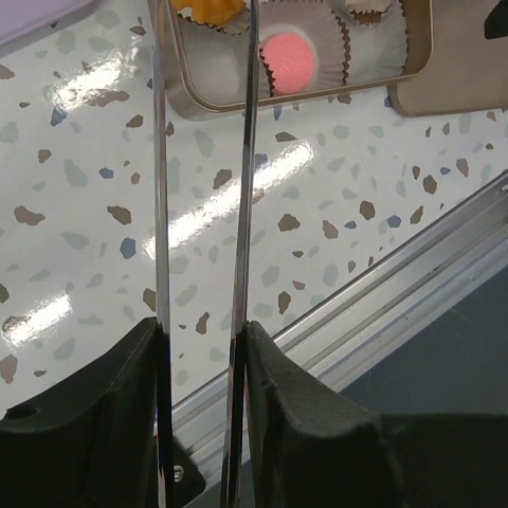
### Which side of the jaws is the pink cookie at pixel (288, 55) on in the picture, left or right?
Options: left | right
right

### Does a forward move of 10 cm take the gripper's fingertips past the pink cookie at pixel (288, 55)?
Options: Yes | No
No

